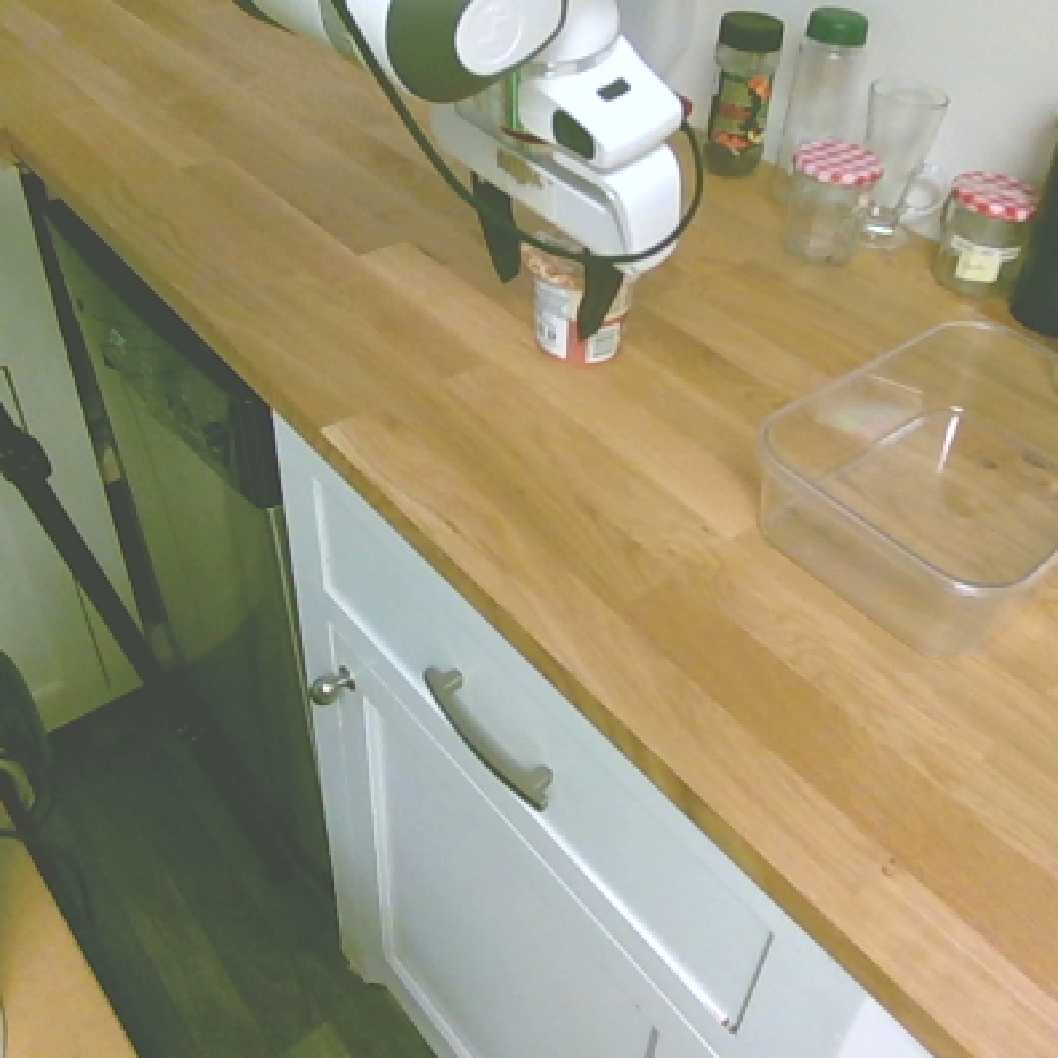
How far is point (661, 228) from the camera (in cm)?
63.0
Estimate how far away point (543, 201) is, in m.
0.671
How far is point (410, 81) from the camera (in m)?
0.496
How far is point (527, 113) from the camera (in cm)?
59.5
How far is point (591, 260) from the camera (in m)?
0.683
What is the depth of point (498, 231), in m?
0.746
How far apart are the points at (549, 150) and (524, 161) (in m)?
0.026
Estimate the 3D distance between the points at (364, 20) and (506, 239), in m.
0.281
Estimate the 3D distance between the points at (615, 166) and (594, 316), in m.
0.155
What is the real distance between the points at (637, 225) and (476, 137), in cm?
14.5
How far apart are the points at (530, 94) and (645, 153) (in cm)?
7.3
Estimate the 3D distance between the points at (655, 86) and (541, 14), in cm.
10.7
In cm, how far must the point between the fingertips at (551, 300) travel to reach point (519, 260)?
4.2
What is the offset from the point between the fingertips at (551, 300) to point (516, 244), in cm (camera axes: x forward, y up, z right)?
-0.1, 4.1, -2.5
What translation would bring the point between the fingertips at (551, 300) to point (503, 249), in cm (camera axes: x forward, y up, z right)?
-0.9, 3.6, -3.4
